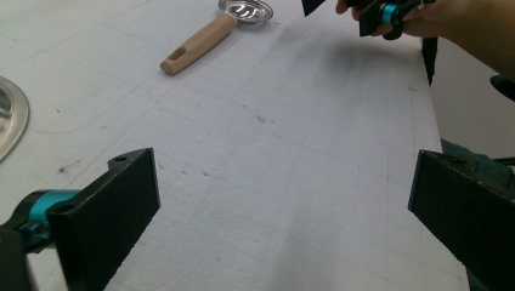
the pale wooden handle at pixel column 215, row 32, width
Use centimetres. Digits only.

2.2

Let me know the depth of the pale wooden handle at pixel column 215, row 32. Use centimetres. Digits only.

28.4

